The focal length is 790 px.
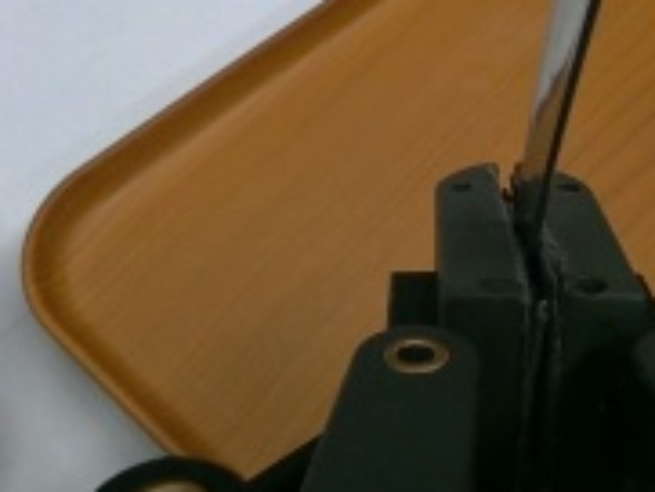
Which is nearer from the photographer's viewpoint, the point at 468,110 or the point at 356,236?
the point at 356,236

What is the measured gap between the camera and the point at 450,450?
6.1cm

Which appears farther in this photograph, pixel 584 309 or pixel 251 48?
pixel 251 48

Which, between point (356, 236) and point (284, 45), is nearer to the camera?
point (356, 236)

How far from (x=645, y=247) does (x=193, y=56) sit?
0.534 ft

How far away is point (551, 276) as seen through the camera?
0.268ft

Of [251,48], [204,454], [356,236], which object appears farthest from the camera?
[251,48]

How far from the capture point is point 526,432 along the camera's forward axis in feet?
0.270

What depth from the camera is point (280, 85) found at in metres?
0.262

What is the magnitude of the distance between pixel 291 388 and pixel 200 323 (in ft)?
0.101

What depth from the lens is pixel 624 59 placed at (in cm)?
27.3

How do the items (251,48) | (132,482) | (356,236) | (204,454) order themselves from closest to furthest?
1. (132,482)
2. (204,454)
3. (356,236)
4. (251,48)

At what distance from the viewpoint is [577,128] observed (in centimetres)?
25.6

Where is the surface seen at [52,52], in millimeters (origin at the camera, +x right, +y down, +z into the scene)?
(-90, -65, 273)

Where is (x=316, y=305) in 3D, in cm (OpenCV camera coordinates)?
(-0.2, 1.6, 22.1)

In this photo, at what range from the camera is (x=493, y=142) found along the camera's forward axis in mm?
252

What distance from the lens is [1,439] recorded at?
207mm

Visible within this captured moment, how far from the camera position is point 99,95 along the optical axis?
0.865 feet

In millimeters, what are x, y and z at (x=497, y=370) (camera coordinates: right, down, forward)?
(18, 13, 80)

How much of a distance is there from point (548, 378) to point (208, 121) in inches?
7.46

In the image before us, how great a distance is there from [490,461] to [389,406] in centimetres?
2.1
